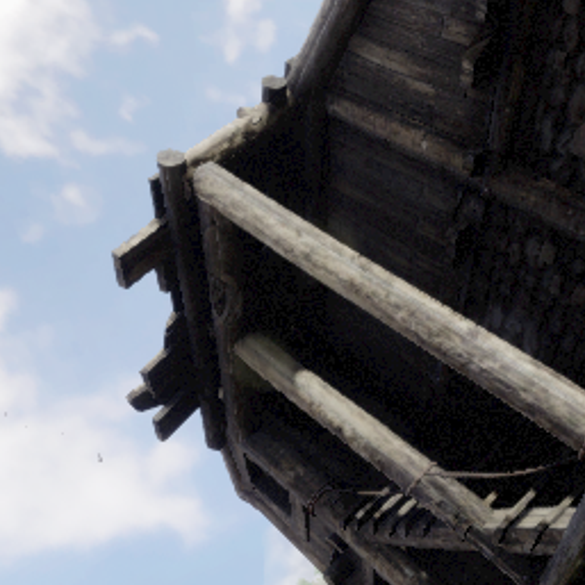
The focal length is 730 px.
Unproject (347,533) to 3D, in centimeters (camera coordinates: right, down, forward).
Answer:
(78, 335, 978)

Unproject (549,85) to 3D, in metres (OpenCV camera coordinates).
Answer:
(2.43, -1.92, 6.79)

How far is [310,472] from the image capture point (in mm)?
10389

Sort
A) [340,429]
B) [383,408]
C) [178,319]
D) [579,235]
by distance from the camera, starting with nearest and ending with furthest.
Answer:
[579,235] < [340,429] < [178,319] < [383,408]

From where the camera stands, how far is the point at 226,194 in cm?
790

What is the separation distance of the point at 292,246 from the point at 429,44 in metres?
2.58

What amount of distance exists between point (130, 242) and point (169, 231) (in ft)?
1.83

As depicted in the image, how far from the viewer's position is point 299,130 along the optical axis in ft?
32.4

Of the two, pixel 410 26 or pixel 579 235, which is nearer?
pixel 579 235

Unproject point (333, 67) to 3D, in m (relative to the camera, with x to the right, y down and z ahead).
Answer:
(0.53, -2.62, 8.85)

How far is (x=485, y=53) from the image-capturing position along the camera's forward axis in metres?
6.62

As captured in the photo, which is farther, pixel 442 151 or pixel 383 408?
pixel 383 408

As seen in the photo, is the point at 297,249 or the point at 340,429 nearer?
the point at 297,249

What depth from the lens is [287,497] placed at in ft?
39.3

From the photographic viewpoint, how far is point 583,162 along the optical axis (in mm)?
6871

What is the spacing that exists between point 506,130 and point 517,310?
2222mm

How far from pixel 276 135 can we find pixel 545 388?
504cm

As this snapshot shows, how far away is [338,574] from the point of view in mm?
10677

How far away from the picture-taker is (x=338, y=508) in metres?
9.96

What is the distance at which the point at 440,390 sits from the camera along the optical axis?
10.3 meters

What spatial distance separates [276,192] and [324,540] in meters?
5.46

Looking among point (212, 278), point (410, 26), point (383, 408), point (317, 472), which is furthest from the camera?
point (383, 408)

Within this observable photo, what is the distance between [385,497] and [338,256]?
13.6 ft
